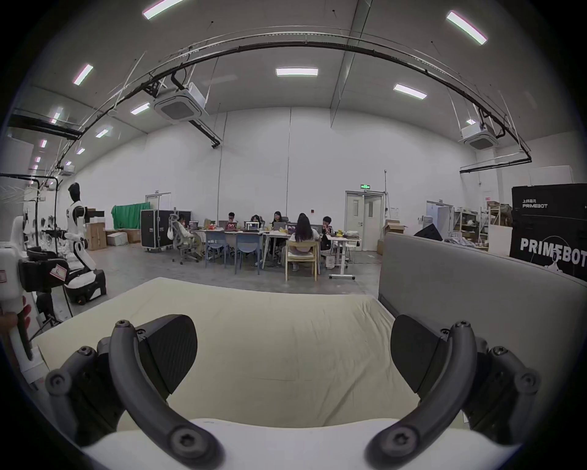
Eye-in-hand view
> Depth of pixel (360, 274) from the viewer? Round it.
354 cm.
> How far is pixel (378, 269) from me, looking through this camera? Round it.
388 cm.
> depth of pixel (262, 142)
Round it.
586 cm.
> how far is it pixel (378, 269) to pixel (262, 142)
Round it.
572 cm.
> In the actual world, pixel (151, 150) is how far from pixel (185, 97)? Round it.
642 cm.
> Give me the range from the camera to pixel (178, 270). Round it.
311 cm.
